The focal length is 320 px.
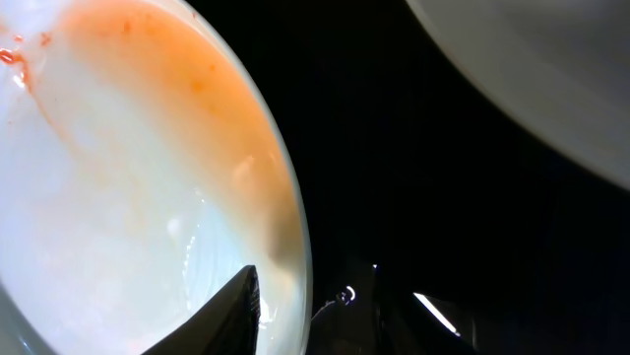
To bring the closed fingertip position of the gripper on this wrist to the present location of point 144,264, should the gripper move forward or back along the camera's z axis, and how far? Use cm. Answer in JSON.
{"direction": "forward", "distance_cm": 2.3}

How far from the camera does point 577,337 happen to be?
83 mm

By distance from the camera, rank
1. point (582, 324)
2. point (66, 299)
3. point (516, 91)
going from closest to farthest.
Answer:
1. point (516, 91)
2. point (582, 324)
3. point (66, 299)

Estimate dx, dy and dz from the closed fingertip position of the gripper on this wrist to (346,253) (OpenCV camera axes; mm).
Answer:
(11, -12, 1)

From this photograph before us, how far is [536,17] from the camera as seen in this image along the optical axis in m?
0.06

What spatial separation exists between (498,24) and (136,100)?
10.8 cm

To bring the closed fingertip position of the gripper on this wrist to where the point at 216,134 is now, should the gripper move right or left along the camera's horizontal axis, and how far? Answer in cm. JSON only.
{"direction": "left", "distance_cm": 3.1}

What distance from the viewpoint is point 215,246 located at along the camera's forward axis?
10.8cm

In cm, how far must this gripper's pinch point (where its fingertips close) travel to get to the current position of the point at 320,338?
2.0

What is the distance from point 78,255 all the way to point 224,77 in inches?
3.66

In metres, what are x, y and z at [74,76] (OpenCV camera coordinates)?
(-0.085, -0.036, 0.113)

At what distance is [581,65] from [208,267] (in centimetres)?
11.4

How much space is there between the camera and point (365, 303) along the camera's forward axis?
0.318 ft

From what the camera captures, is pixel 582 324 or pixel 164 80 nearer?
pixel 582 324

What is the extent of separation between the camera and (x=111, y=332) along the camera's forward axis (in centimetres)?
12.4

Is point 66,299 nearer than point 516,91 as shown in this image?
No

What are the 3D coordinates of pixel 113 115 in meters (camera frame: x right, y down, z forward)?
(-0.070, -0.021, 0.112)

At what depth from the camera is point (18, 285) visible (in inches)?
5.11

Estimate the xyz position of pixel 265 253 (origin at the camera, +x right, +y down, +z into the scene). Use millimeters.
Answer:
(-15, 25, 102)

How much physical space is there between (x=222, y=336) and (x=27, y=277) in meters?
0.12

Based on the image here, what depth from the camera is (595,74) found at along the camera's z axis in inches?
2.39

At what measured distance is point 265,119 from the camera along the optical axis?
0.10 m

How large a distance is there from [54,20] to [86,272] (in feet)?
0.31

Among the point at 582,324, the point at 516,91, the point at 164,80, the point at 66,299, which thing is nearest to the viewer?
the point at 516,91

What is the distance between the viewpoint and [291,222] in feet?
0.32

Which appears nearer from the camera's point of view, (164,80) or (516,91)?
(516,91)

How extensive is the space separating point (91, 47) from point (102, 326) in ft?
0.35
